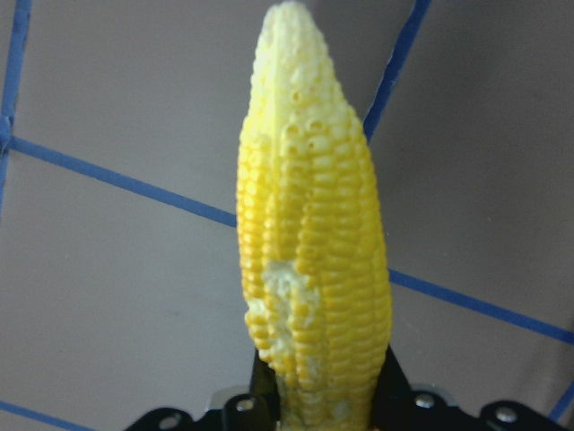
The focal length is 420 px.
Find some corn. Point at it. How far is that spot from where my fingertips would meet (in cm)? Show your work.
Where the fingertips would meet: pixel (321, 366), depth ≈ 16.0 cm
Corn: pixel (316, 276), depth ≈ 11.5 cm
Ahead = object depth - fingertip depth = 11.5 - 16.0 = -4.5 cm
Right of the fingertips ≈ -0.5 cm
Down from the fingertips ≈ -4.1 cm
Straight-line distance = sqrt(ahead^2 + right^2 + down^2) = sqrt((-4.5)^2 + (-0.5)^2 + (-4.1)^2) = 6.1 cm
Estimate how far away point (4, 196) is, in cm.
31.4
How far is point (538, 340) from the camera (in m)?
0.328
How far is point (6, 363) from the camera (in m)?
0.357
